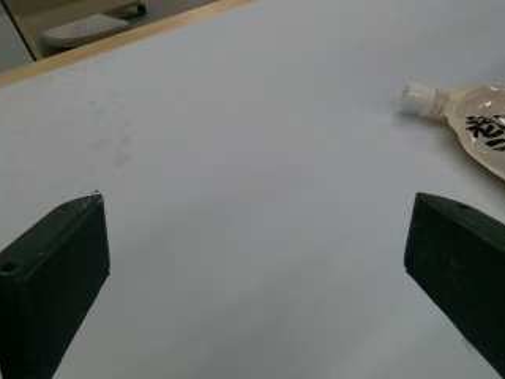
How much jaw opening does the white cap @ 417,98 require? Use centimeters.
2.0 cm
